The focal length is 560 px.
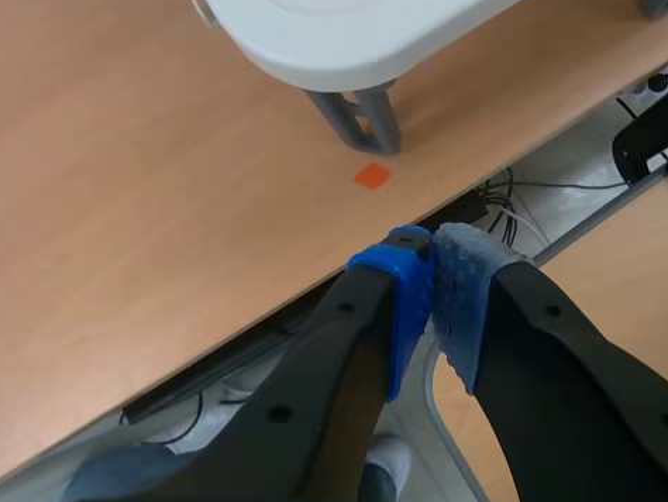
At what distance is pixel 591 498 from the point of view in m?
0.073

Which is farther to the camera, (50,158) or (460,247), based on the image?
(50,158)

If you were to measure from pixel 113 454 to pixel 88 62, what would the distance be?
522 millimetres

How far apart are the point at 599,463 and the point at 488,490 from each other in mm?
362

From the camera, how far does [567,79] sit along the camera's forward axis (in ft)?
1.358

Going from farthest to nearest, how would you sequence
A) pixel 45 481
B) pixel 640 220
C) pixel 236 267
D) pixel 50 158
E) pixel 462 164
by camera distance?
pixel 45 481, pixel 50 158, pixel 236 267, pixel 462 164, pixel 640 220

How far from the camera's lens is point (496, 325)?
0.100m

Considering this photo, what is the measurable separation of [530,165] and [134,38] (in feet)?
2.472

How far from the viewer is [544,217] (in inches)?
39.82

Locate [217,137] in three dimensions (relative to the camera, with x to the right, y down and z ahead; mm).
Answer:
(-97, -96, 474)

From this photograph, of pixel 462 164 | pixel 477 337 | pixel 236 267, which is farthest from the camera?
pixel 236 267

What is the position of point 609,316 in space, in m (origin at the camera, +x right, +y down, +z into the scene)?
(0.199, 0.048, 0.386)

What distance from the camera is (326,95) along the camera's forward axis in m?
0.323

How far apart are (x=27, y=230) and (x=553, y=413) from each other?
1.704 ft

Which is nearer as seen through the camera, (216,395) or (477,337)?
(477,337)

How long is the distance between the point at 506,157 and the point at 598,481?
380 millimetres

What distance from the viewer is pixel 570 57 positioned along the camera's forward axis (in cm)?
41.4

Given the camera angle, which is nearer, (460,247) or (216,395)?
(460,247)

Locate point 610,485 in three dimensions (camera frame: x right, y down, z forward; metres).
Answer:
(0.035, 0.030, 0.069)

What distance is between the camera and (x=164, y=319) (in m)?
0.474

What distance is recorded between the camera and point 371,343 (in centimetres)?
9.3

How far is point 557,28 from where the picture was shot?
16.43 inches

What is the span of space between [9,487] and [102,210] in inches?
13.50
